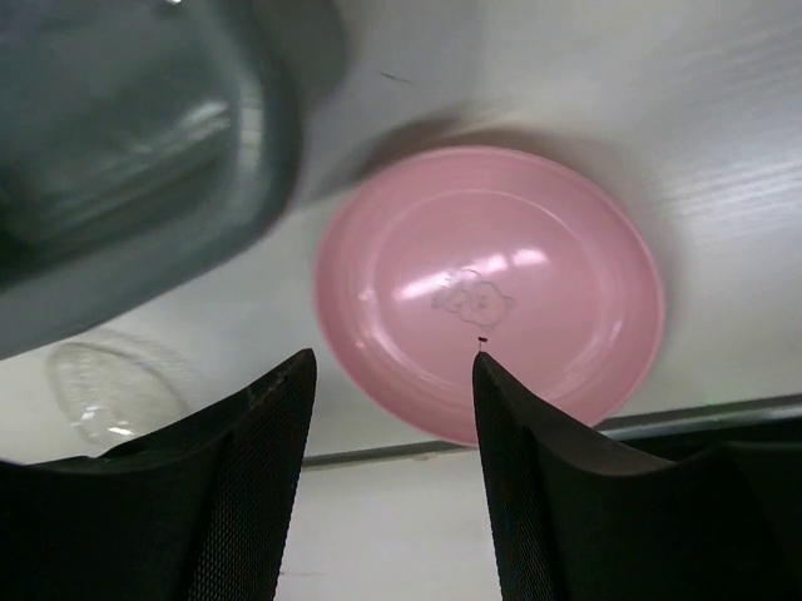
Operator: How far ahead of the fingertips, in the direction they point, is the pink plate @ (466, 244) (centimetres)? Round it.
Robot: About 12cm, forward only.
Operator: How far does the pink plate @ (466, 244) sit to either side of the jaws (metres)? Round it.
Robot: Roughly 0.04m right.
